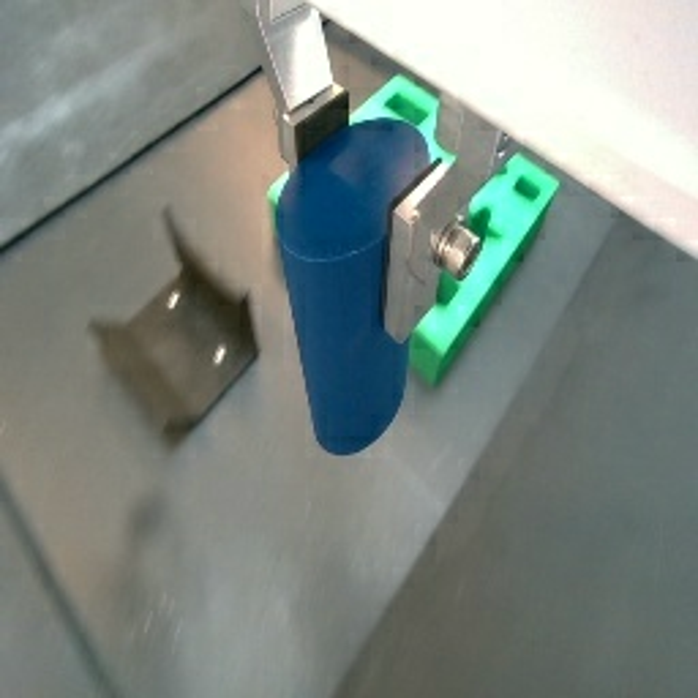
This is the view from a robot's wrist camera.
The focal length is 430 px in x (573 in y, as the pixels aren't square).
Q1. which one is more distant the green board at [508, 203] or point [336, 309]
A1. The green board at [508, 203].

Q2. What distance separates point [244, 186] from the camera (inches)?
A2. 20.9 in.

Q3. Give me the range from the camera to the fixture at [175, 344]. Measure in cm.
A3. 42.6 cm.

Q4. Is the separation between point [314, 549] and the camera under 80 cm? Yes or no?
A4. Yes.

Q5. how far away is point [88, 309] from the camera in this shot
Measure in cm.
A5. 45.1 cm.

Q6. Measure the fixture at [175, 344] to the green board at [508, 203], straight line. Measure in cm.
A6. 36.6 cm.

